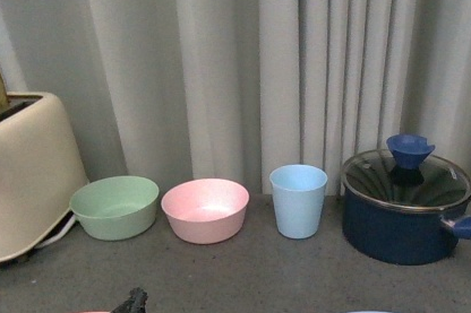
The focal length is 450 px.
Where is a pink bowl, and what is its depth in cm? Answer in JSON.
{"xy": [205, 209], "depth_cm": 66.4}
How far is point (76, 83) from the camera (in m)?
0.674
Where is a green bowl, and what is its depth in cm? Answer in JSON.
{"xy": [114, 207], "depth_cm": 66.2}
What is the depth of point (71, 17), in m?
0.621
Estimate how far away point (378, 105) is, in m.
0.649
